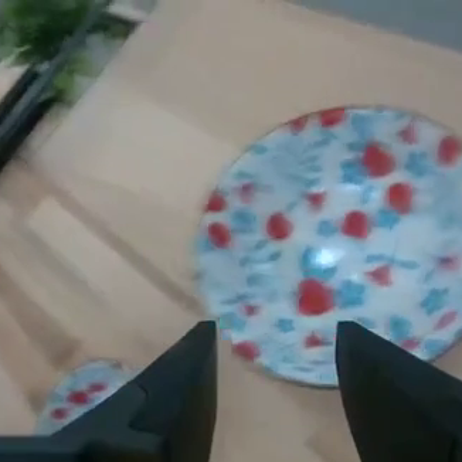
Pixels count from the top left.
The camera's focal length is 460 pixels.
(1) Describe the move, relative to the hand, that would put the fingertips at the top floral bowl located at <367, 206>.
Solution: 4.7 cm right, 0.7 cm up and 9.6 cm forward
